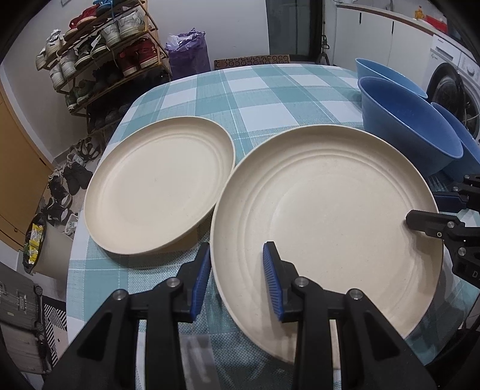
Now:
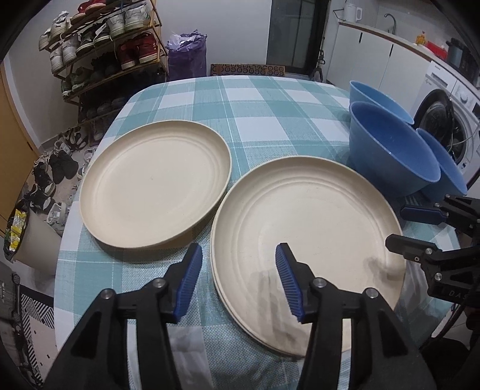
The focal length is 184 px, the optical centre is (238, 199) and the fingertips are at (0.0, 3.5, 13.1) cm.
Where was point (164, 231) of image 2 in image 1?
[167, 233]
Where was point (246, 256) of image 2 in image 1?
[254, 252]
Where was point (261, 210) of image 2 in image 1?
[269, 196]
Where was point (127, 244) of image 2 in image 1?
[131, 249]
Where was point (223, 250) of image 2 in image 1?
[226, 249]
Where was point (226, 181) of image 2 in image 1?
[229, 174]
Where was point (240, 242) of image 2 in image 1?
[247, 240]
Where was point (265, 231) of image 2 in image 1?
[276, 221]
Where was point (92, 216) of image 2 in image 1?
[97, 224]
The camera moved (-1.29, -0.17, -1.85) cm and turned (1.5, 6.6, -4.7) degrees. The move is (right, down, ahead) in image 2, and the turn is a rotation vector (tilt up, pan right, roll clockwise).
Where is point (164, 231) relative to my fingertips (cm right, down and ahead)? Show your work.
Same point in image 1: (167, 233)
Lens distortion: small
With the camera's turn undone = (167, 233) rotated by (-1.5, -6.6, 4.7) degrees = (138, 233)
Disparity in x = 138 - 164 = -26 px
Pixels from centre = 138 - 238 = -100 px
Depth = (focal length * move right - pixels from centre * move ahead) / disparity = (184 * (-1.29) - (-100) * (-1.85)) / (-26) = (-237.36 - 185) / (-26) = -422.36 / (-26) = 16.2 cm
Right of the camera: about -7.0 cm
Down from the camera: about 3.0 cm
From the fingertips = (right, down, depth) - fingertips = (-7.0, 3.0, 16.2) - (0.0, 3.5, 13.1) = (-7.0, -0.5, 3.1) cm
Would the fingertips close on that exact spot? no
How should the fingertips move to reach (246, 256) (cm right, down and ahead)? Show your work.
Same point in image 1: (254, 252)
Lens distortion: small
With the camera's turn undone = (254, 252) rotated by (-1.5, -6.6, 4.7) degrees = (228, 257)
Disparity in x = 228 - 246 = -18 px
Pixels from centre = 228 - 238 = -10 px
Depth = (focal length * move right - pixels from centre * move ahead) / disparity = (184 * (-1.29) - (-10) * (-1.85)) / (-18) = (-237.36 - 18.5) / (-18) = -255.86 / (-18) = 14.2 cm
Right of the camera = (x - centre x) * depth / focal length = (246 - 238) * 14.2 / 184 = 0.6 cm
Down from the camera = (y - centre y) * depth / focal length = (256 - 199) * 14.2 / 184 = 4.4 cm
From the fingertips = (right, down, depth) - fingertips = (0.6, 4.4, 14.2) - (0.0, 3.5, 13.1) = (0.6, 0.9, 1.1) cm
Would the fingertips close on that exact spot? maybe
